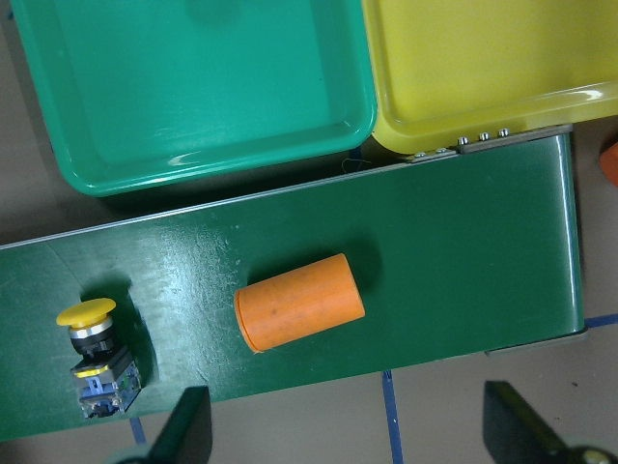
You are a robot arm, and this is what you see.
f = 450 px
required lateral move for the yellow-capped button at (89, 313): Left.
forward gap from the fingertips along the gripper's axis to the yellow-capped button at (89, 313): 14 cm.
